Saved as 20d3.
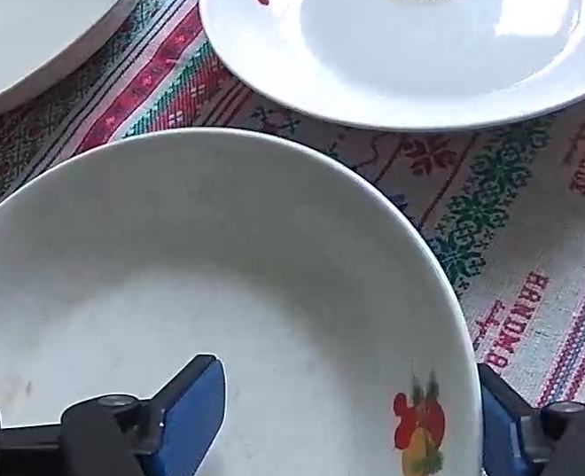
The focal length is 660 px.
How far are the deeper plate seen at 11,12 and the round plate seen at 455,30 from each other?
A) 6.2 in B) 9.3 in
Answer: B
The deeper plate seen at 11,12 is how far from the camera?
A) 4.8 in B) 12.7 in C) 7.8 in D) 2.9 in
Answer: B
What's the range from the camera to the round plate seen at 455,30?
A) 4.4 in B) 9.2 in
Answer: B
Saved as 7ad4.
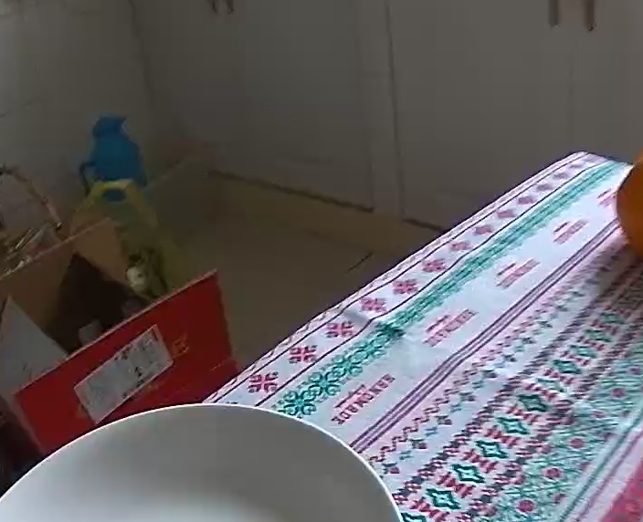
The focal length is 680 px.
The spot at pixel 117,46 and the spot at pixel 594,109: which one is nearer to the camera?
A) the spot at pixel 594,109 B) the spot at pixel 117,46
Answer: A
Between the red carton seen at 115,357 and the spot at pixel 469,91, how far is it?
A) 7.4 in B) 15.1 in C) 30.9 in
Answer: C
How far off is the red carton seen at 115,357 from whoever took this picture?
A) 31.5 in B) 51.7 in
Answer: A
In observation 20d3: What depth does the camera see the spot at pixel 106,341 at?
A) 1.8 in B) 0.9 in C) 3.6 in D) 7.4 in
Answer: D
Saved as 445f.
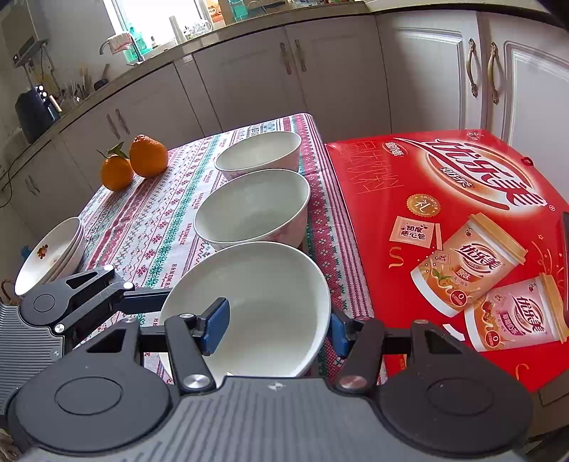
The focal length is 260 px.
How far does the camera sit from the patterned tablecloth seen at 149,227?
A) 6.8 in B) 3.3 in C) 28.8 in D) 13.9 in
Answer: D
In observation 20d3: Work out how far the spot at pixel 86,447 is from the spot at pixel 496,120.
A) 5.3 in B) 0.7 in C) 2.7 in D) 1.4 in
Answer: A
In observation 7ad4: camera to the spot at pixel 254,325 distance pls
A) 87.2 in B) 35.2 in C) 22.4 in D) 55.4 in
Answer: D
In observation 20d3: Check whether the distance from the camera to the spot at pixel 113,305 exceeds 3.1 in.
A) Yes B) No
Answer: A
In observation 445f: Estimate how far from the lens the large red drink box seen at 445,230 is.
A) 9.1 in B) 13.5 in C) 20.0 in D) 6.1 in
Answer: A
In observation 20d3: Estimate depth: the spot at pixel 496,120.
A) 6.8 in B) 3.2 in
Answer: A
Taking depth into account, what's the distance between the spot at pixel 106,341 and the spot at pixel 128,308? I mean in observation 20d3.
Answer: 0.5 in
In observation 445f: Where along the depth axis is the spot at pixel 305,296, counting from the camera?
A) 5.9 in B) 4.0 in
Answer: A
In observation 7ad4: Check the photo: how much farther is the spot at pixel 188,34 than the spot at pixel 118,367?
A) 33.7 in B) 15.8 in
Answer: A
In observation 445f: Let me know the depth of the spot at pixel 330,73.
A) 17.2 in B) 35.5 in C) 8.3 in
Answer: B
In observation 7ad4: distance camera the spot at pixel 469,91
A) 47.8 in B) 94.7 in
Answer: A
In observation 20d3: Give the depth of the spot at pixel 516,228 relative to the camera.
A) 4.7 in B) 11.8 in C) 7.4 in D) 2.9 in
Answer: C
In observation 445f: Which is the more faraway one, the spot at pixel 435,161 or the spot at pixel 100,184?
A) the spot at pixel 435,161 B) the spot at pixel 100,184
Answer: B
